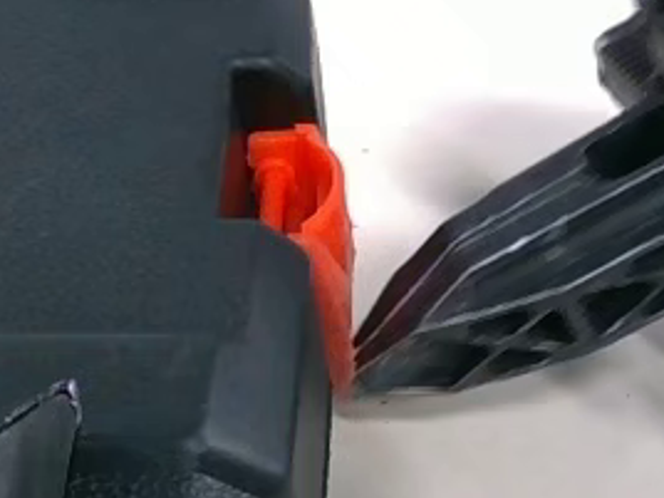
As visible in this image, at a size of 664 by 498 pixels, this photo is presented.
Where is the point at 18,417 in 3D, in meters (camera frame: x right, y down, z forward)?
(-0.029, 0.016, 0.088)

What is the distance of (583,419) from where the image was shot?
0.182m

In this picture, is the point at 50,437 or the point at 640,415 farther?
the point at 640,415

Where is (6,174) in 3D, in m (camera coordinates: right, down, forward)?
(-0.045, -0.010, 0.135)

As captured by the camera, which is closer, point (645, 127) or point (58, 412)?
point (58, 412)

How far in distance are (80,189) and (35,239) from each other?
1.1 centimetres

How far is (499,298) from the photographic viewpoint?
0.156 m

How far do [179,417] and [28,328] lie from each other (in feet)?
0.077

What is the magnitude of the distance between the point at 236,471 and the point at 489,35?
20.0 cm

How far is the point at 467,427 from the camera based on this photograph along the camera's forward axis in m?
0.180

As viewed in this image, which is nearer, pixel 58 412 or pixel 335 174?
pixel 58 412

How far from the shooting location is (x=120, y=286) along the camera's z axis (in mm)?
120

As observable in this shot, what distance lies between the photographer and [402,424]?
0.592 ft

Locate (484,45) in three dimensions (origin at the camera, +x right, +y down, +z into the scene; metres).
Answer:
(0.041, -0.055, 0.273)

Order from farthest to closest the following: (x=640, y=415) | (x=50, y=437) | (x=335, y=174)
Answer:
(x=640, y=415), (x=335, y=174), (x=50, y=437)

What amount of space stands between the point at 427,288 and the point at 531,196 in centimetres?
2.3

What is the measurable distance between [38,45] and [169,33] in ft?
0.068

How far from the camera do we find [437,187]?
8.91 inches

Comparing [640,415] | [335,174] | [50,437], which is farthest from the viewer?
[640,415]

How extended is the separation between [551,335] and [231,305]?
0.067m

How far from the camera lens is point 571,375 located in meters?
0.190

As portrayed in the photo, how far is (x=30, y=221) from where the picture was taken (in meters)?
0.128

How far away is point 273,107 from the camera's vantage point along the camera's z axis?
0.159 m
